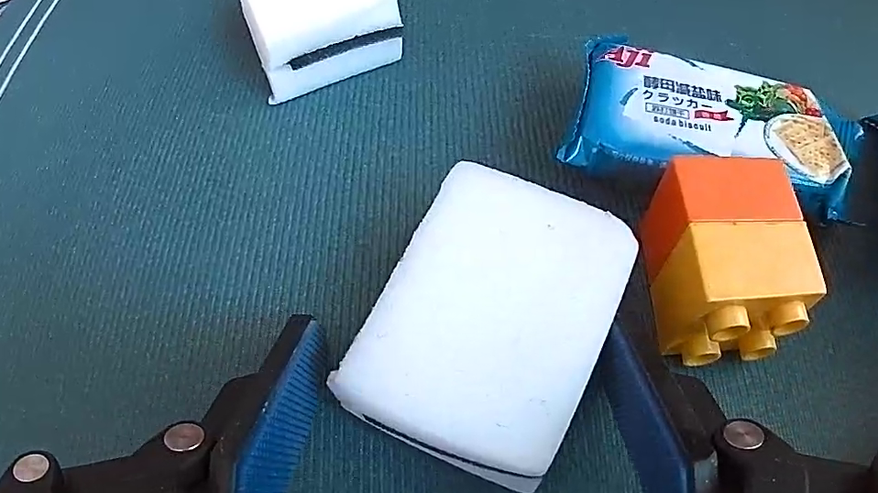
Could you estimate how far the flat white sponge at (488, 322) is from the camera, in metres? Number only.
0.105

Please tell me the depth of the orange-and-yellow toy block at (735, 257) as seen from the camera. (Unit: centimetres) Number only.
11.0

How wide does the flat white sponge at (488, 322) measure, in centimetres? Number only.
4.4

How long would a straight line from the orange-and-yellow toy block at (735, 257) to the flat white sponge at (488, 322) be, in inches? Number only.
2.1

